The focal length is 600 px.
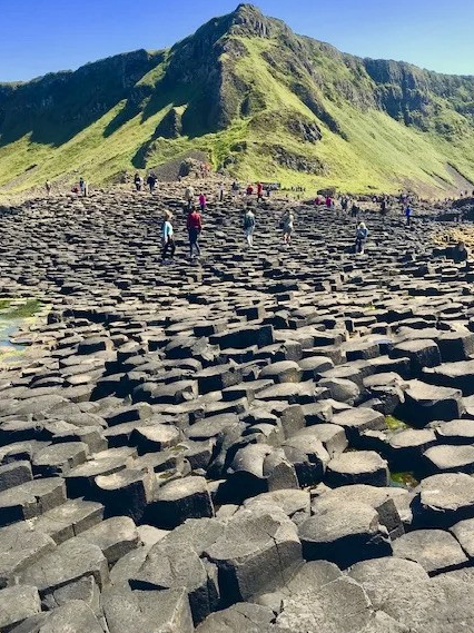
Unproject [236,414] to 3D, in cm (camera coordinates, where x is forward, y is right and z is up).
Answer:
(767, -1, -124)

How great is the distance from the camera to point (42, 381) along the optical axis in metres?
10.1

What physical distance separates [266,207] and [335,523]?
40.5 m

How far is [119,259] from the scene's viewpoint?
25.5 metres

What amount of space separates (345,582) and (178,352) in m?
6.90

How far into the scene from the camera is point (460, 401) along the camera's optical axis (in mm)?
7391

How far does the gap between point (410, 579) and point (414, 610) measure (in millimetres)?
316

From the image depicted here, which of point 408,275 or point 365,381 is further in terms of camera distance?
point 408,275

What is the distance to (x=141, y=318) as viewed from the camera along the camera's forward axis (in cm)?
1457

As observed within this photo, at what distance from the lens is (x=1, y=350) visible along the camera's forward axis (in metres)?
13.0

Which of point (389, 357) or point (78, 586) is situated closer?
point (78, 586)

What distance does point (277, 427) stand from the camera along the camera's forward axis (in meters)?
6.91

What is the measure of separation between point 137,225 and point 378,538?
3292 cm

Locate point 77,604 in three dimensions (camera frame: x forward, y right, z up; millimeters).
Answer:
(4205, -1101, -1986)

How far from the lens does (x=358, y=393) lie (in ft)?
26.4

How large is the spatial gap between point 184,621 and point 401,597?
4.79 feet

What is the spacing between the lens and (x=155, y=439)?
277 inches

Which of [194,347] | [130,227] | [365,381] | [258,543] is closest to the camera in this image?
[258,543]

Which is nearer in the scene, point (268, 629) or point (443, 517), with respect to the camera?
point (268, 629)

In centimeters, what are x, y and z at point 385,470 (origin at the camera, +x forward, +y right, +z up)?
(605, 150, -154)

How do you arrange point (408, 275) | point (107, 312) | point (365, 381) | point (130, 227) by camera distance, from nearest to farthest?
point (365, 381) < point (107, 312) < point (408, 275) < point (130, 227)

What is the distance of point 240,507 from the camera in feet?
18.6

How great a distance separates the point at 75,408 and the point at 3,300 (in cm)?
1204
